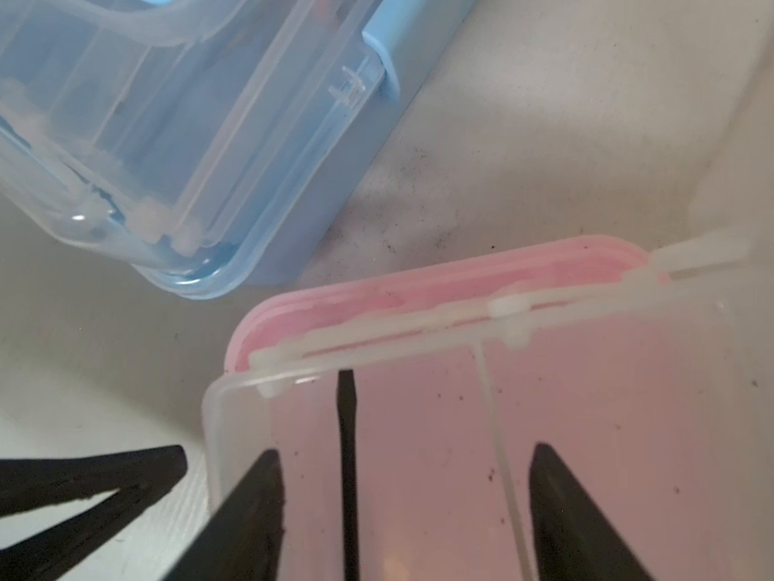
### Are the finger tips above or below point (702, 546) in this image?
above

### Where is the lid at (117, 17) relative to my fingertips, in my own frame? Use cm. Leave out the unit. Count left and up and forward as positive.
7.6, 8.6, 6.5

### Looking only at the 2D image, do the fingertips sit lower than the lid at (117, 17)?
yes

